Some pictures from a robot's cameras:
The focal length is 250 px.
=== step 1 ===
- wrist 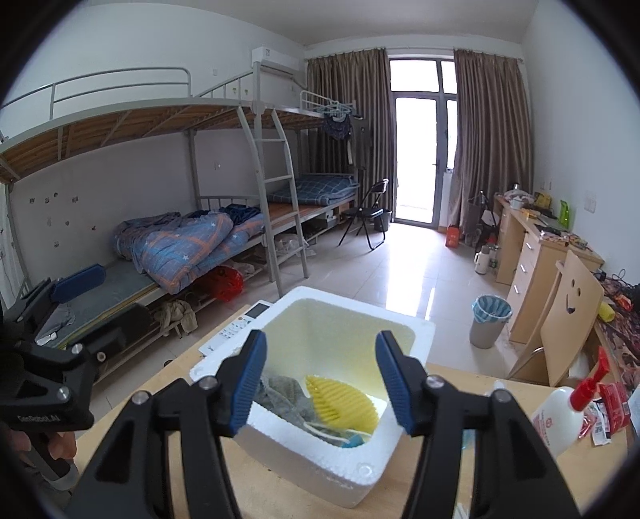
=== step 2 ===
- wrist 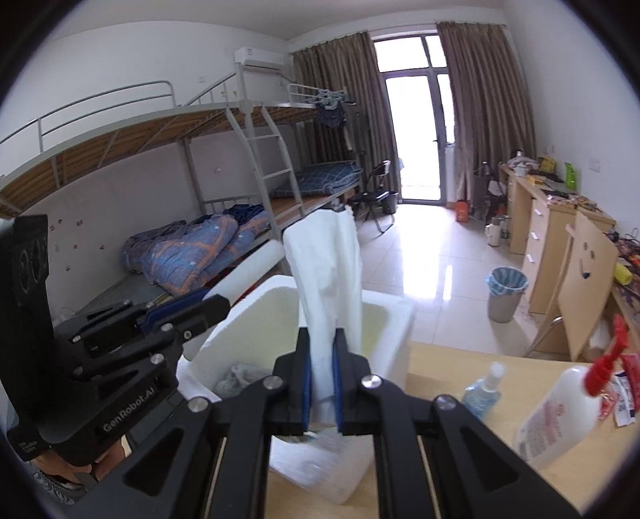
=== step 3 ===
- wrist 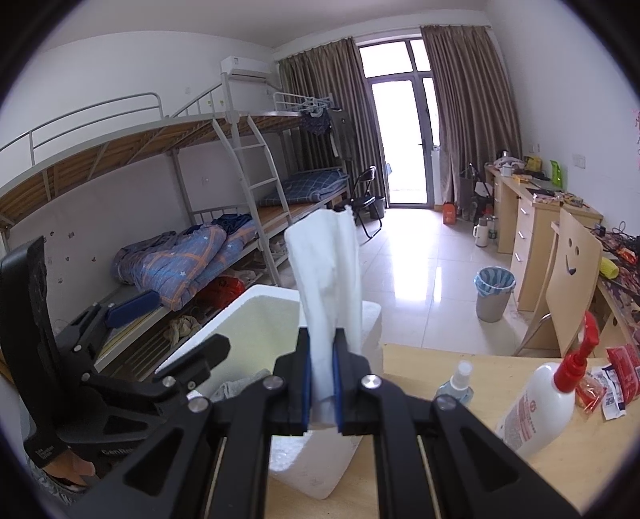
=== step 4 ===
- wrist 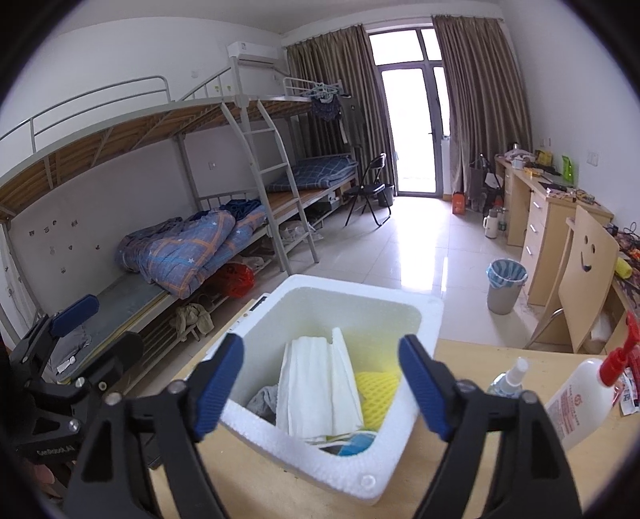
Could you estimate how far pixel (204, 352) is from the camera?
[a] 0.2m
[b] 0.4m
b
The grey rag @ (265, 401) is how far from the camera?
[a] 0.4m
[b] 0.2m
b
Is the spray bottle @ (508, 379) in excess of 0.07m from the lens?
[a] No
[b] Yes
b
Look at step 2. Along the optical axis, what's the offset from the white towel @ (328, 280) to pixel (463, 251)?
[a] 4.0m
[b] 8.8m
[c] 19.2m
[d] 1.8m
d
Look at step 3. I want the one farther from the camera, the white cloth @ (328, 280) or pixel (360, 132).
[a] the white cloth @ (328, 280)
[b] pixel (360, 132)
b
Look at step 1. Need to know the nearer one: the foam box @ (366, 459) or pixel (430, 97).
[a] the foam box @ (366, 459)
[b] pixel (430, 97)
a
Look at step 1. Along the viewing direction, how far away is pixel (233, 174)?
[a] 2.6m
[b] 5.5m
a
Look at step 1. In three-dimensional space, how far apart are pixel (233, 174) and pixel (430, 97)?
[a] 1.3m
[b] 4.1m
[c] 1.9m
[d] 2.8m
d
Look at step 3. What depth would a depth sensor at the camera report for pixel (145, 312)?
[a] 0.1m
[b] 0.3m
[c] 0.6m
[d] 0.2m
d
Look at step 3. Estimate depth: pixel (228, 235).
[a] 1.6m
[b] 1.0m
a
